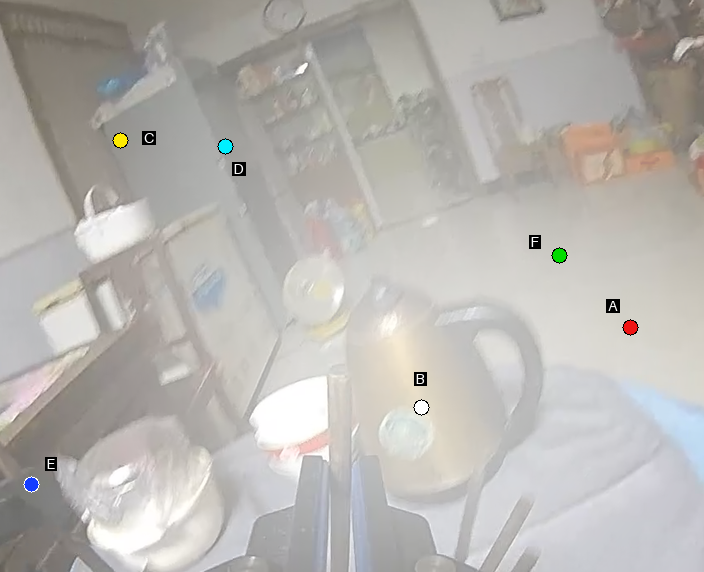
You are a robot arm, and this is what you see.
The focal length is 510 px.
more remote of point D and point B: point D
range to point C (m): 2.8
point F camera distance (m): 2.6
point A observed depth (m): 1.7
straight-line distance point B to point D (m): 2.8
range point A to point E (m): 1.9
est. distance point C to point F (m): 2.6
